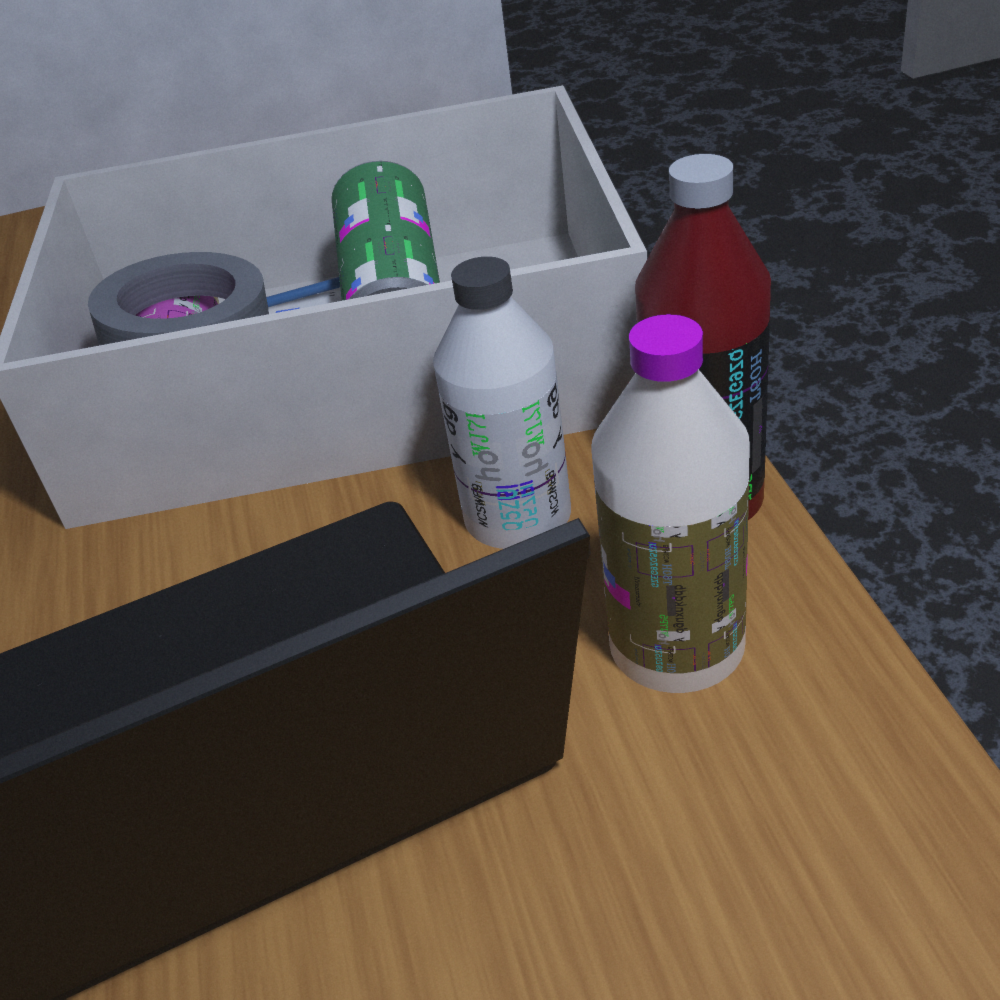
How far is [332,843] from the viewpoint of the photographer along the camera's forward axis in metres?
0.49

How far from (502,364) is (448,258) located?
360 millimetres

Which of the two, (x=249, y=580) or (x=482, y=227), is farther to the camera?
(x=482, y=227)

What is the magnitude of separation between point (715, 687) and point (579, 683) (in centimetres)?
6.8

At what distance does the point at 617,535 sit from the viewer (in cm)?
52.3

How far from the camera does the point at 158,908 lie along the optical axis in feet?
1.52

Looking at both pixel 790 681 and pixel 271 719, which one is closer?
pixel 271 719

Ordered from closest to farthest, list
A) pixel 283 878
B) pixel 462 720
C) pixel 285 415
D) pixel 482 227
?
pixel 462 720
pixel 283 878
pixel 285 415
pixel 482 227

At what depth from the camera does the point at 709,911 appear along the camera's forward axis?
0.49m

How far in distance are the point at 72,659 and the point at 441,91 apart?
72.7 centimetres

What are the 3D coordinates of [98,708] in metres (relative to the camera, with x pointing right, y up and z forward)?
(-0.207, -0.108, 0.600)

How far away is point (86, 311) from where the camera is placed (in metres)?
0.84

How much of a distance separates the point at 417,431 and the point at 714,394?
0.884 ft

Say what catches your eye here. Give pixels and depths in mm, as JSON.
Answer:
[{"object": "can", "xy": [382, 230], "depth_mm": 757}, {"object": "laptop", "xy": [267, 734], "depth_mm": 389}]

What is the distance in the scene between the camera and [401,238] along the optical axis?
0.76 m

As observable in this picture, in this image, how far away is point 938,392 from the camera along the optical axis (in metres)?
1.80

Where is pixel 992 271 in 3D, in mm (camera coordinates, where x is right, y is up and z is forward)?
(861, 399, 2032)

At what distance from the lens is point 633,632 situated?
55.9 centimetres
